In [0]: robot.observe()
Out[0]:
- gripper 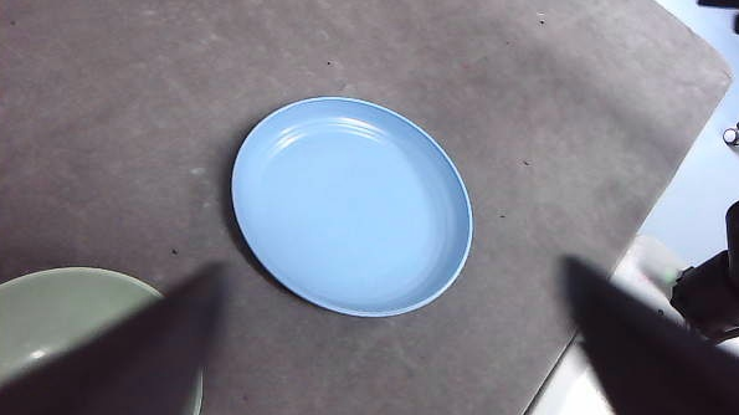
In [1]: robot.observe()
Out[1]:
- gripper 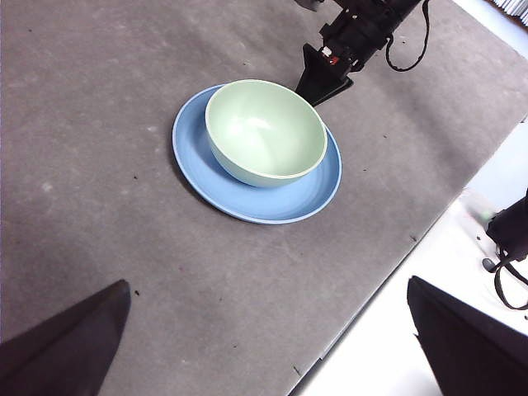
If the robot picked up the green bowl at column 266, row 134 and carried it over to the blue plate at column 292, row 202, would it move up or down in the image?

down

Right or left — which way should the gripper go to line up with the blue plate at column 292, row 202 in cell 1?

right

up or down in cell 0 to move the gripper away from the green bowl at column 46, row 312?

up

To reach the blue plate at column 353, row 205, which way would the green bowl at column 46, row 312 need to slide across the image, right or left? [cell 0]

right

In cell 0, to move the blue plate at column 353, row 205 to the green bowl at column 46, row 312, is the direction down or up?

down

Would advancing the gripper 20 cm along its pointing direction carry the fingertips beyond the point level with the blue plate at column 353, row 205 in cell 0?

No.

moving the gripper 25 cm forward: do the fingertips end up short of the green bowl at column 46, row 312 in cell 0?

No.

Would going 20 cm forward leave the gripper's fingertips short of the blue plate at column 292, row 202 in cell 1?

Yes.

